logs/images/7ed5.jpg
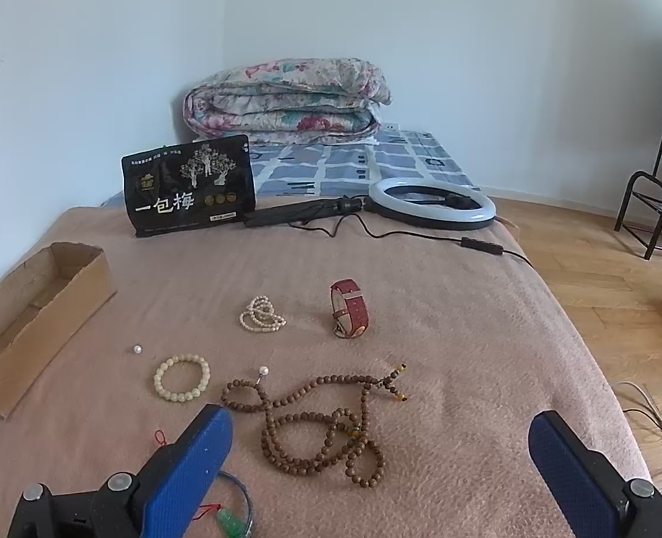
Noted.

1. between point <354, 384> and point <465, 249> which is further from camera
Point <465, 249>.
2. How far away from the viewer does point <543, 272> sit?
43.4 inches.
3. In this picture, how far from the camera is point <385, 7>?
51.7 inches.
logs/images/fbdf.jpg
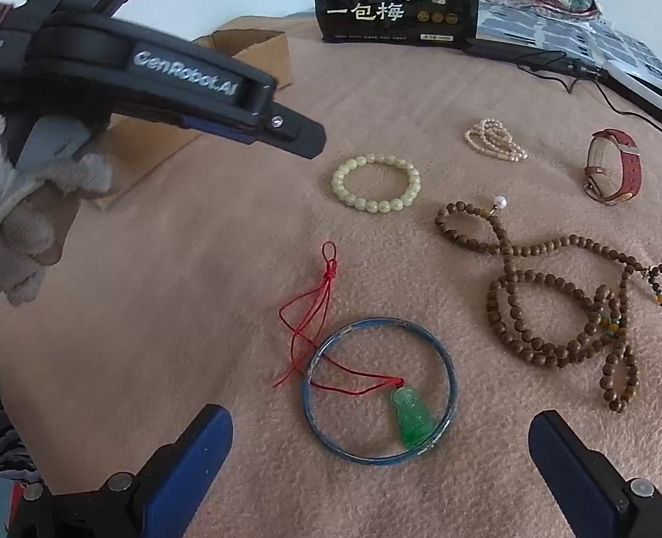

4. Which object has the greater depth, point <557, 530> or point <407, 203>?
Point <407, 203>.
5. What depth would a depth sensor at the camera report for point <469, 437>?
5.2 inches.
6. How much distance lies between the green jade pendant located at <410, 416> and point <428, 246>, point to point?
3.9 inches.
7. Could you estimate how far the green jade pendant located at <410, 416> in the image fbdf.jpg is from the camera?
5.5 inches.
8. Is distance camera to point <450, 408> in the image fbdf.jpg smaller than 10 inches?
Yes.
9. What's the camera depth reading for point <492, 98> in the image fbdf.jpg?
12.4 inches.
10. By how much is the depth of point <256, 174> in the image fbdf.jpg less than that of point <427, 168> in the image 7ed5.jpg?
29.4 inches.
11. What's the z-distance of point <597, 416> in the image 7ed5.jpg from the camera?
9.8 inches.
